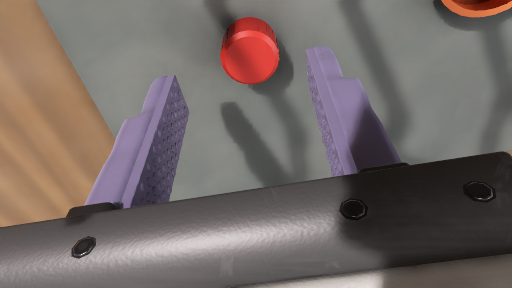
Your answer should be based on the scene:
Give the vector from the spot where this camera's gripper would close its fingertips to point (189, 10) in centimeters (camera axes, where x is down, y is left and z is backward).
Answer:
(-3.9, 2.7, -2.0)

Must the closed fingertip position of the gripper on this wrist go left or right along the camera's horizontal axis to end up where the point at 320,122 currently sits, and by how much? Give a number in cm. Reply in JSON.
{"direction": "right", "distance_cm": 2.9}

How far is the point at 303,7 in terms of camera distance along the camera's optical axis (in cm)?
17.0

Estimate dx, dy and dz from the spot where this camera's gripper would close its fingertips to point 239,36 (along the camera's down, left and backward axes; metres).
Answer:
(-0.022, 0.002, -0.008)

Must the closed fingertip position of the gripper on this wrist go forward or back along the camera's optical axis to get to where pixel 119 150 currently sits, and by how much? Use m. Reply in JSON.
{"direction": "back", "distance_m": 0.040}

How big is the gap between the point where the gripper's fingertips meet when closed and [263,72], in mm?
23

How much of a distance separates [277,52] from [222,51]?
0.03 m

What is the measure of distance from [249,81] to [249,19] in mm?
30

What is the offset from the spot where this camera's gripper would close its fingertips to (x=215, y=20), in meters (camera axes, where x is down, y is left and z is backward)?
(-0.035, 0.015, -0.023)

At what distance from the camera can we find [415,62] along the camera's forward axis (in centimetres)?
18.9

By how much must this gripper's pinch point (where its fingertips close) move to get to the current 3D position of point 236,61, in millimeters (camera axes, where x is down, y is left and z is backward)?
(-13, 4, -15)

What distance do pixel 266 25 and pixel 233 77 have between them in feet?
0.10

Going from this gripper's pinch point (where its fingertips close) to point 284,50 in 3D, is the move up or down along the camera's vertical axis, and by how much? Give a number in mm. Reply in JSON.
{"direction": "up", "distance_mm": 23}

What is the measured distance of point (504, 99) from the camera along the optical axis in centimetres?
20.5

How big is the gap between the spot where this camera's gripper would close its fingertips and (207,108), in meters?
0.06

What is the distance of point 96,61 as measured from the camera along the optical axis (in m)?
0.19

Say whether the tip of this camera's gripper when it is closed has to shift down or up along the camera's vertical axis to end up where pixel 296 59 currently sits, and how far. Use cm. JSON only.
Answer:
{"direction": "up", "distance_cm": 1.9}

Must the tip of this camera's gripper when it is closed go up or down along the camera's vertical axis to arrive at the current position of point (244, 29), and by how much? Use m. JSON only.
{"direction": "up", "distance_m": 0.026}

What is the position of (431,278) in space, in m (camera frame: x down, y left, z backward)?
(0.019, -0.024, -0.048)

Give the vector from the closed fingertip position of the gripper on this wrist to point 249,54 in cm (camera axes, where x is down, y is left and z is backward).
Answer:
(-1.5, -0.2, -1.3)
